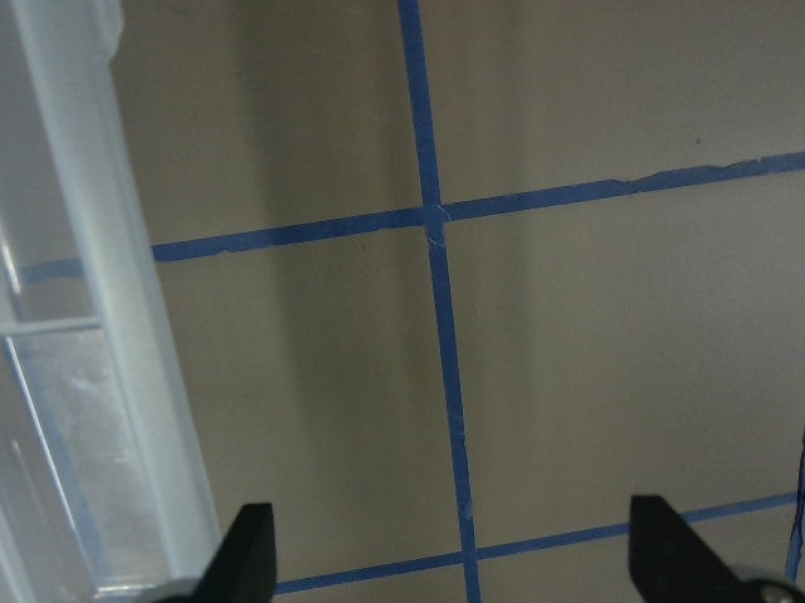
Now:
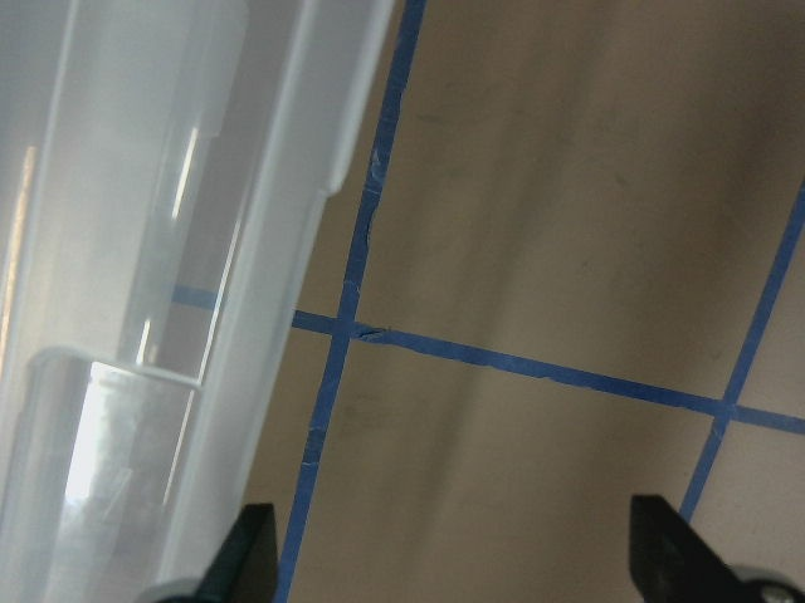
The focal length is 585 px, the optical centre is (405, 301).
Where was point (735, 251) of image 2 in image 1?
[350, 37]
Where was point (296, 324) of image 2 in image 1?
out of view
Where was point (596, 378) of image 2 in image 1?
[275, 232]
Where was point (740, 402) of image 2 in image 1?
[444, 200]
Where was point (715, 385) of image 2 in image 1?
[406, 192]
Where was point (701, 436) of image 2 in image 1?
[421, 251]
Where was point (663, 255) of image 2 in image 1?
[272, 74]
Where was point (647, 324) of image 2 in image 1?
[296, 156]
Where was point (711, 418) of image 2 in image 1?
[421, 229]
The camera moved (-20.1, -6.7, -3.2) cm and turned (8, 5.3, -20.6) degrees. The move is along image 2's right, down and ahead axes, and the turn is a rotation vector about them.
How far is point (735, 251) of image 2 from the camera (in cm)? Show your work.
In image 1: (350, 37)
Lens distortion: small
Corrected for the turn = (350, 37) rotated by (-8, -5.3, 20.6) degrees = (379, 116)
Disparity in x = 379 - 735 = -356 px
Pixels from centre = 379 - 405 = -26 px
Depth = (focal length * move right - pixels from centre * move ahead) / disparity = (585 * (-20.1) - (-26) * (-3.2)) / (-356) = (-11758.5 - 83.2) / (-356) = -11841.7 / (-356) = 33.3 cm
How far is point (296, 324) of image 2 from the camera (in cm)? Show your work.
In image 1: out of view, so can't triangulate
Estimated depth: about 32.1 cm
